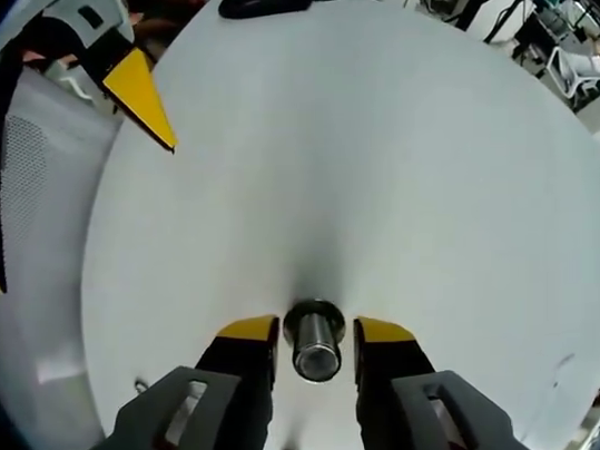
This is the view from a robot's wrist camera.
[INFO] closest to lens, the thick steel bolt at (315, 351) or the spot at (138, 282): the thick steel bolt at (315, 351)
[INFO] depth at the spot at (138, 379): 134 mm
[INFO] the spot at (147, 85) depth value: 67 mm
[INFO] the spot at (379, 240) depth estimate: 149 mm
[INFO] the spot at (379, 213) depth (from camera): 152 mm
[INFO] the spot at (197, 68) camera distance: 176 mm
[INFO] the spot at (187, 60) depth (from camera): 179 mm
